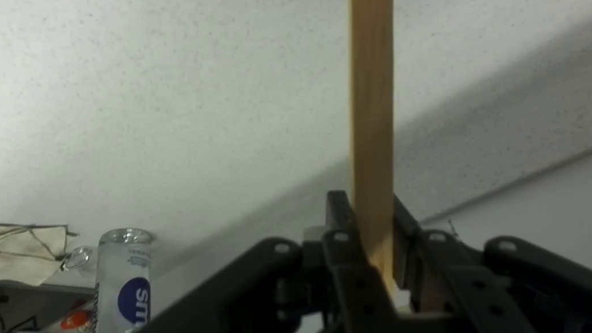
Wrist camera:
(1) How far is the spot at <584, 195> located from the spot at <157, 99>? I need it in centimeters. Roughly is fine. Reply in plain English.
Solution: The distance separating the spot at <584, 195> and the spot at <157, 99> is roughly 41 cm.
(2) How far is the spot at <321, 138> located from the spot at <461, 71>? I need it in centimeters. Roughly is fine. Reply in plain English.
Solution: The distance separating the spot at <321, 138> and the spot at <461, 71> is roughly 16 cm.
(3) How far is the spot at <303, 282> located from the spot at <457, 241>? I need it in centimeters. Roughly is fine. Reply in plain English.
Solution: The distance separating the spot at <303, 282> and the spot at <457, 241> is roughly 5 cm.
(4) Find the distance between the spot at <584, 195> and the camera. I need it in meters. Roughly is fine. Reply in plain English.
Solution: In this image, the depth of the spot at <584, 195> is roughly 0.40 m.
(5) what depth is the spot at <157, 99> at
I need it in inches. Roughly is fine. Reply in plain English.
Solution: The spot at <157, 99> lies at roughly 15 in from the camera.
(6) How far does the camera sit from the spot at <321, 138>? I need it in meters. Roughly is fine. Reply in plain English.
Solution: Measured from the camera, the spot at <321, 138> is 0.49 m away.
